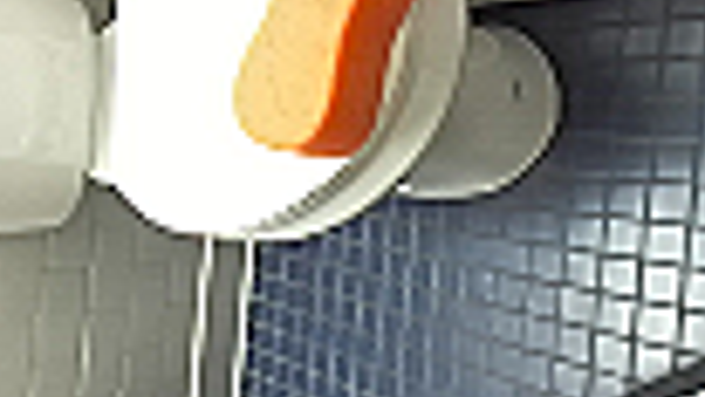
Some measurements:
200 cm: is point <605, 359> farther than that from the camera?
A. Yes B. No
B

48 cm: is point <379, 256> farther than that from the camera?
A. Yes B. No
A

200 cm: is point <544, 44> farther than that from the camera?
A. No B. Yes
A

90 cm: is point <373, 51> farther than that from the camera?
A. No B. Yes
A

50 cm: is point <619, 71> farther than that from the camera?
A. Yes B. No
A

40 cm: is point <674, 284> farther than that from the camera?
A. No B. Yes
B

